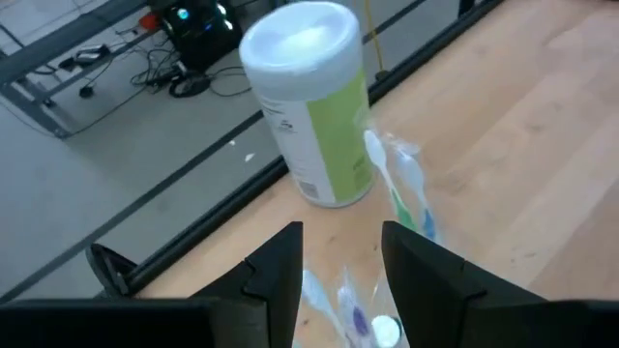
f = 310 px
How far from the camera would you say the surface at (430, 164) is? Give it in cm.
approx. 40.8 cm
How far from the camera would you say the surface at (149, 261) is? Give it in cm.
approx. 39.9 cm
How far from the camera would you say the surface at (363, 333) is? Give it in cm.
approx. 31.0 cm
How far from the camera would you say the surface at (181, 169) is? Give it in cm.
approx. 179.1 cm
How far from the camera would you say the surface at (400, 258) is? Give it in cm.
approx. 8.8 cm
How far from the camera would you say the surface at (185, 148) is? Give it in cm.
approx. 189.0 cm
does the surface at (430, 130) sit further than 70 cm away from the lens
no
